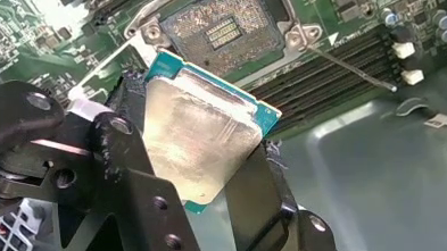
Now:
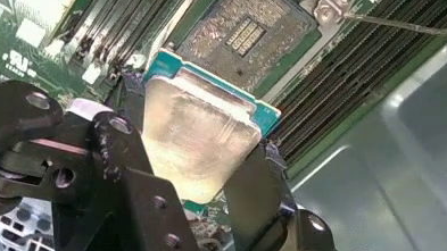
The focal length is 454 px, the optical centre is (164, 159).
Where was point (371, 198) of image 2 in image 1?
hidden
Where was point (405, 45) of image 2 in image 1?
[343, 90]
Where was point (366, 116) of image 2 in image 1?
[292, 138]
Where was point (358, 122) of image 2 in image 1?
[284, 141]
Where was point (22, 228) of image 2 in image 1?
out of view
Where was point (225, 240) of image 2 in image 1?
hidden
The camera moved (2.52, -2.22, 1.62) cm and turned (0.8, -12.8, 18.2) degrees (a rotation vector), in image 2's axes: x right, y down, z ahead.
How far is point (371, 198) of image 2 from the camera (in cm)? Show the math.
Same point in image 1: hidden, so can't triangulate
Depth by eye ≈ 23.7 cm
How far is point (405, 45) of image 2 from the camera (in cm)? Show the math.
Same point in image 1: (343, 90)
Lens distortion: small
With the camera's turn undone = (343, 90) rotated by (-0.8, 12.8, -18.2) degrees = (436, 13)
Parallax in y = 13 - 45 = -32 px
Pixels from centre = 13 - 159 = -146 px
Depth = (focal length × move down - pixels from centre × move ahead) / parallax = (454 × (-2.22) - (-146) × 1.62) / (-32) = (-1007.88 - (-236.52)) / (-32) = -771.36 / (-32) = 24.1 cm
